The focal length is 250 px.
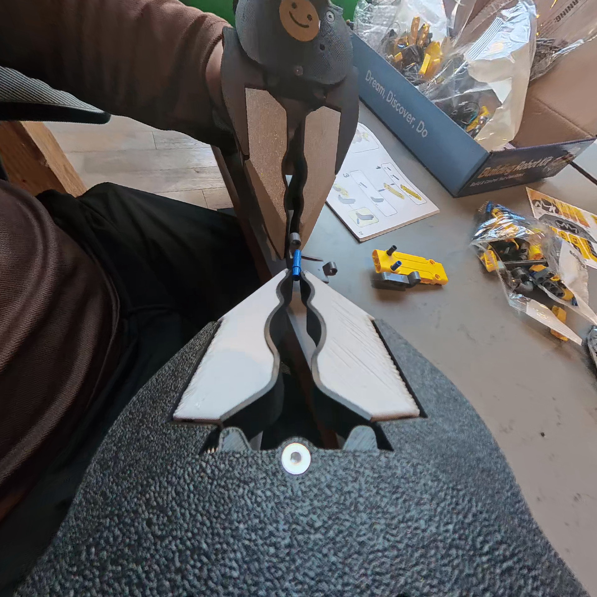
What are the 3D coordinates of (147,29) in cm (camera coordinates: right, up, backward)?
(-12.3, 21.9, -20.4)

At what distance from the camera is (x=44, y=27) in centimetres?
20.4

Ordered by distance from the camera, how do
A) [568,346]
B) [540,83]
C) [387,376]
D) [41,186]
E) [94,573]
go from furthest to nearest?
[41,186] → [540,83] → [568,346] → [387,376] → [94,573]

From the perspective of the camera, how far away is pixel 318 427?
0.540 ft

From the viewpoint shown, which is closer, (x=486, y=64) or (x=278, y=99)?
(x=278, y=99)

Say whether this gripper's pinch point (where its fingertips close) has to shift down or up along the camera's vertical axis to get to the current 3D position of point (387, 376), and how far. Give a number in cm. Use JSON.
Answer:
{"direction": "down", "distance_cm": 3.7}

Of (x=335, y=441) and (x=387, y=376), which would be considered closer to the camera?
(x=387, y=376)

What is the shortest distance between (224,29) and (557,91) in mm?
503

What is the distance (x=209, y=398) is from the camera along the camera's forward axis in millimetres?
68

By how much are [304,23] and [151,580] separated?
0.24 meters

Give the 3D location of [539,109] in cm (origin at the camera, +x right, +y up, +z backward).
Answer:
(36.9, 29.0, -38.4)

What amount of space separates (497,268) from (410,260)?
3.79 inches

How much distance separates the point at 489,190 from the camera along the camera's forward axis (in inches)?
13.05

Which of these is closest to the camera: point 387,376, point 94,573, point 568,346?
point 94,573

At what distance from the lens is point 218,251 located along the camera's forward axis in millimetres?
352

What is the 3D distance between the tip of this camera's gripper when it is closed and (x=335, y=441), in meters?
0.10

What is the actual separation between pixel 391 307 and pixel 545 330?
0.15 metres

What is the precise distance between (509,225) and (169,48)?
0.35m

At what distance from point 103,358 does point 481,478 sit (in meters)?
0.26

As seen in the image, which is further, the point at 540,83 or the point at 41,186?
the point at 41,186

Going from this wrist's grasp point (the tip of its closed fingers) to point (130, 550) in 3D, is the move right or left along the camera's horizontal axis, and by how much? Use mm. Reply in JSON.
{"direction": "left", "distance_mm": 26}

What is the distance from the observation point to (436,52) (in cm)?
35.0

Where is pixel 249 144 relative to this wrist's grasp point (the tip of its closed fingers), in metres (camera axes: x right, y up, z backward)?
(-0.029, 0.079, 0.002)

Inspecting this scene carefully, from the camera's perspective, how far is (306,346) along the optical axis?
0.18 meters

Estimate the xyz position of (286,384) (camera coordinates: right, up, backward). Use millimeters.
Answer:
(-8, -60, -173)

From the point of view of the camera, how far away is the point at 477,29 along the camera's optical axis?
11.84 inches

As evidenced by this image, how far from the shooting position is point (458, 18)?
0.32 meters
